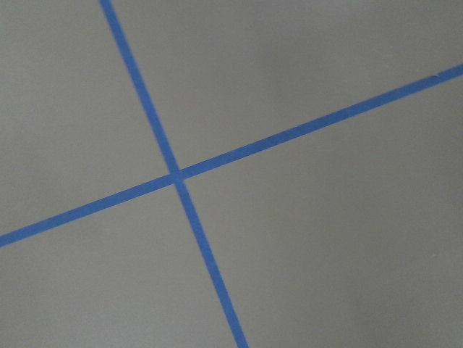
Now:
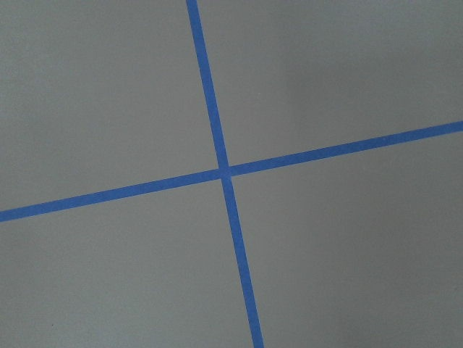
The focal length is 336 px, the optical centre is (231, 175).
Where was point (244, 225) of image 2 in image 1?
[206, 226]
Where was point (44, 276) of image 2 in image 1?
[14, 311]
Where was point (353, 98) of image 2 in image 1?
[295, 78]
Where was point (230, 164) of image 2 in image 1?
[180, 168]
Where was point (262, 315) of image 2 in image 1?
[240, 313]
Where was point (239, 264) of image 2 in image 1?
[207, 267]
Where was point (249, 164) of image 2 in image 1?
[200, 165]
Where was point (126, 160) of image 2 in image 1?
[74, 182]
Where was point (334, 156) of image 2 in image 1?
[286, 141]
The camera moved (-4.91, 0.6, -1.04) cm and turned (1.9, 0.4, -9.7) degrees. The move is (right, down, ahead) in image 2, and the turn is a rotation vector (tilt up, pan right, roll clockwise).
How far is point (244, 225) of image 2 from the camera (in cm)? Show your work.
Match in image 1: (206, 226)
Lens distortion: small
Corrected for the turn = (206, 226) rotated by (-1.9, -0.4, 9.7) degrees = (194, 232)
Shift in x = 194 − 244 = -50 px
Pixels from centre = 194 − 231 = -37 px
Depth = (focal length × move right − pixels from centre × move ahead) ÷ shift = (336 × (-4.91) − (-37) × (-1.04)) ÷ (-50) = (-1649.76 − 38.48) ÷ (-50) = -1688.24 ÷ (-50) = 33.8 cm
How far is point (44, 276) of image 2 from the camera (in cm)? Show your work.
Match in image 1: (14, 311)
Lens distortion: small
Corrected for the turn = (14, 311) rotated by (-1.9, -0.4, 9.7) degrees = (-13, 285)
Shift in x = -13 − 44 = -57 px
Pixels from centre = -13 − 231 = -244 px
Depth = (focal length × move right − pixels from centre × move ahead) ÷ shift = (336 × (-4.91) − (-244) × (-1.04)) ÷ (-57) = (-1649.76 − 253.76) ÷ (-57) = -1903.52 ÷ (-57) = 33.4 cm
